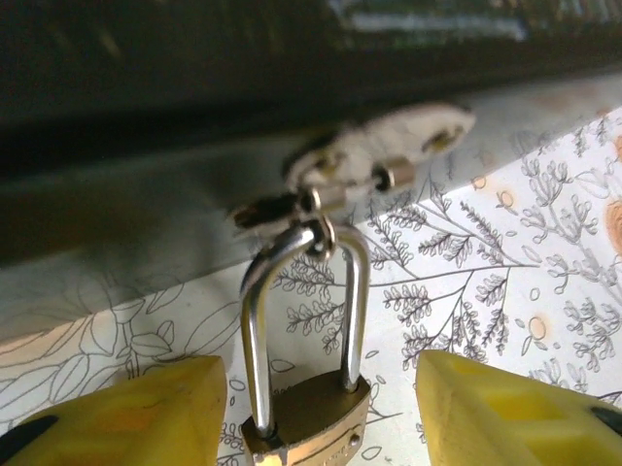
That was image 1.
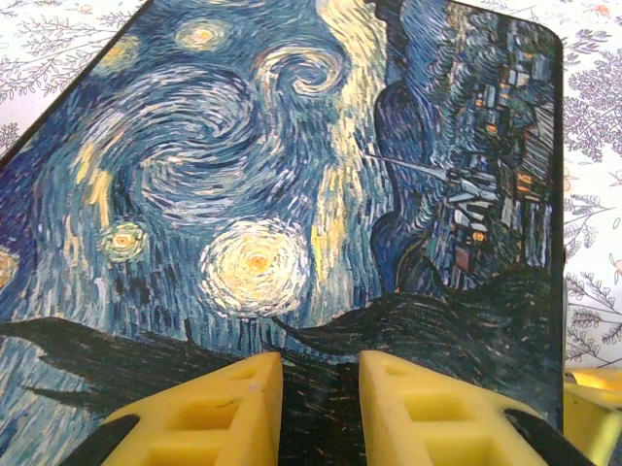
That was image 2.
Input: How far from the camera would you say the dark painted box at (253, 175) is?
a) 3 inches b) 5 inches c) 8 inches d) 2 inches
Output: b) 5 inches
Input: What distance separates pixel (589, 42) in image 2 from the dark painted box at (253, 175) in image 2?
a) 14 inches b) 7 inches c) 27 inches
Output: a) 14 inches
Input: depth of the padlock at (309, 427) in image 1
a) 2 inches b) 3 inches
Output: b) 3 inches
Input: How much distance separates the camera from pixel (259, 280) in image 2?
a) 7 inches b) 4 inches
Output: b) 4 inches
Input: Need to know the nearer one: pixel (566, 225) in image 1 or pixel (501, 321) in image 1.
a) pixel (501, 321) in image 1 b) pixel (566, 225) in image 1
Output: a) pixel (501, 321) in image 1
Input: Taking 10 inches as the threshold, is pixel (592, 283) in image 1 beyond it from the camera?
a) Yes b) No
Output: b) No
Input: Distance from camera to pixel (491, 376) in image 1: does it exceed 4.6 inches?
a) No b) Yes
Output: a) No
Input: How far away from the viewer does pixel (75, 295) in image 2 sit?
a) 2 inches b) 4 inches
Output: b) 4 inches
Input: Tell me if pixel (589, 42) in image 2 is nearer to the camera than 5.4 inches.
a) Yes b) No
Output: b) No
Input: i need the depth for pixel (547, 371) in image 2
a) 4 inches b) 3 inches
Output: a) 4 inches
